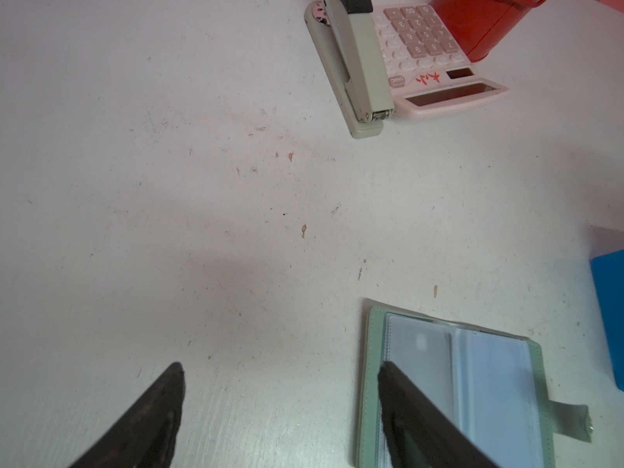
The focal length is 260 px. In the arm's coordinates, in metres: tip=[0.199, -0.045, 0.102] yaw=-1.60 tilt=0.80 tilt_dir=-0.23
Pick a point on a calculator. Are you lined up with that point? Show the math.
Calculator: pixel (428, 53)
Spot straight below the gripper: (252, 353)
Gap right in the picture: about 0.166 m
Gap up in the picture: about 0.258 m
Picture right, in the arm's axes = (cos(yaw), sin(yaw)) = (cos(-1.60), sin(-1.60)) = (-0.029, -1.000)
Picture up, in the arm's axes = (-sin(yaw), cos(yaw)) = (1.000, -0.029)
Move = gap right * picture right + gap up * picture up = 0.166 * (-0.029, -1.000) + 0.258 * (1.000, -0.029) = (0.253, -0.173) m
Goal = tip + move = (0.199, -0.045) + (0.253, -0.173) = (0.452, -0.218) m
Length of the move = sqrt(0.253^2 + (-0.173)^2) = 0.306 m
Lined up (within 0.02 m)? 0.306 >= 0.02, so no
